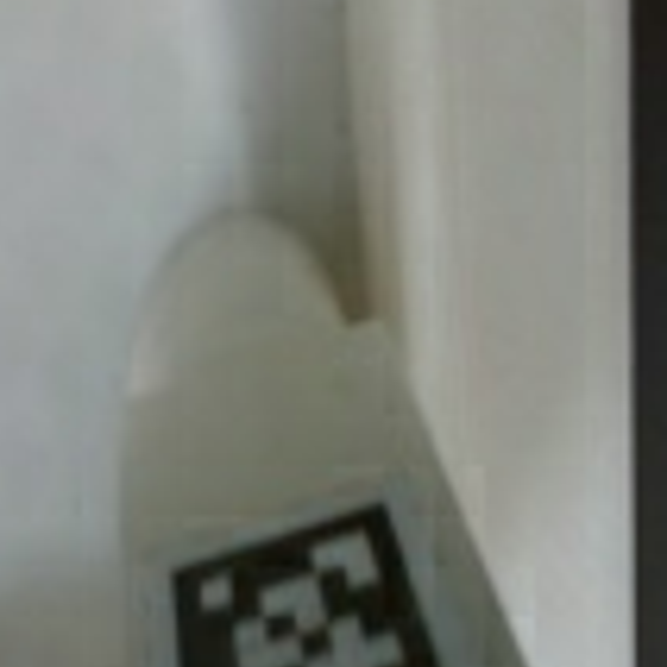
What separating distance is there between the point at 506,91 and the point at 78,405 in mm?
64

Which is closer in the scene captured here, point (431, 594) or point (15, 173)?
point (431, 594)

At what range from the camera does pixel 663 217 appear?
15.5cm

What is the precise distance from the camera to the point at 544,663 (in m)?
0.131

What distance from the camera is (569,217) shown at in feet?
0.392

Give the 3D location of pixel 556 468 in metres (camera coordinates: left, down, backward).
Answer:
(-0.028, 0.010, -0.126)

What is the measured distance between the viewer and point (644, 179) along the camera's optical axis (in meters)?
0.153

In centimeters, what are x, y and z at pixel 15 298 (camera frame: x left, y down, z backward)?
(4.4, -0.3, -13.5)

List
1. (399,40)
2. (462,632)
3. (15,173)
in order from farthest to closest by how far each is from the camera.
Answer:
(15,173), (399,40), (462,632)

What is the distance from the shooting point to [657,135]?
15.2 centimetres

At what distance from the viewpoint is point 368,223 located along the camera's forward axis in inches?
5.37

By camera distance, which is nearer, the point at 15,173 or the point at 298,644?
the point at 298,644

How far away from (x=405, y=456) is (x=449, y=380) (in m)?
0.024

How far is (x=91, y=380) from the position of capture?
0.457 ft

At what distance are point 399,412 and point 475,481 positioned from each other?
2.4cm

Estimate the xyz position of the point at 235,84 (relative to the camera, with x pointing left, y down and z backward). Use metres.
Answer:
(0.013, -0.019, -0.136)

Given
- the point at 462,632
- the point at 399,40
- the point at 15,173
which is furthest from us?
the point at 15,173

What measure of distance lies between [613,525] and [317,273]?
0.139 ft

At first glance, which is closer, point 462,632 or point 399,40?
point 462,632

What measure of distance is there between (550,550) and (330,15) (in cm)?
4.9

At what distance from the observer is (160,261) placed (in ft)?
0.453

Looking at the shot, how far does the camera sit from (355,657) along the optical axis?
8.1 cm
